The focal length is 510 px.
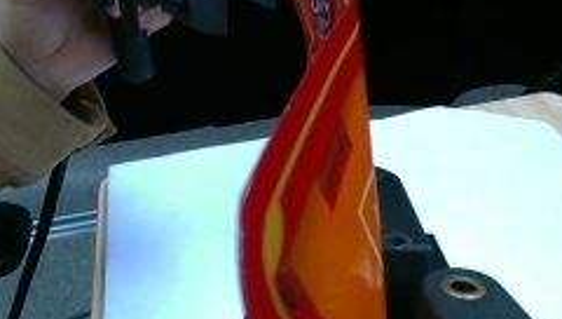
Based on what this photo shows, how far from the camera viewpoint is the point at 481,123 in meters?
0.591

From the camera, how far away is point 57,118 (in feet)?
1.231

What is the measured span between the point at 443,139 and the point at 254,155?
0.706ft

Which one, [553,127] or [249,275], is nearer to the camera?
[249,275]

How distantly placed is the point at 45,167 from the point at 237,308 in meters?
0.186

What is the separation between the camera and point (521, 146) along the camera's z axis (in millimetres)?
555

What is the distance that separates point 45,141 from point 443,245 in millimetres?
340

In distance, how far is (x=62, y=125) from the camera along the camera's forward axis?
14.97 inches

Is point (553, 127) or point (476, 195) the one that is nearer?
point (476, 195)

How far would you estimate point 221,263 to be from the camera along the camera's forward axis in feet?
1.477

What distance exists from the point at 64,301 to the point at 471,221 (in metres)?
1.070

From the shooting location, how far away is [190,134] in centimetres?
153.5

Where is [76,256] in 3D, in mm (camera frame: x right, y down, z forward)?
(-528, 253, 1338)

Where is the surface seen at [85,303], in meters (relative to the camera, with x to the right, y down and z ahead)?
(-0.463, 0.344, 1.225)

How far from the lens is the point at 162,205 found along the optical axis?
1.676ft

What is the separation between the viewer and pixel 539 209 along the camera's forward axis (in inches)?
18.81

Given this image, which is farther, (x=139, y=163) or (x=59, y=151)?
(x=139, y=163)
